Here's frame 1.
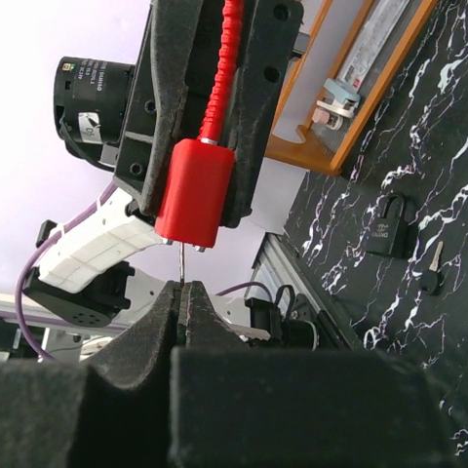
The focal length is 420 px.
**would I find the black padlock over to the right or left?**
right

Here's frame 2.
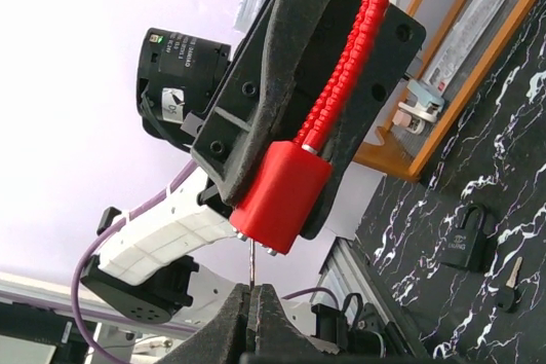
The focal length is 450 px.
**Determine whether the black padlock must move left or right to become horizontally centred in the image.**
left

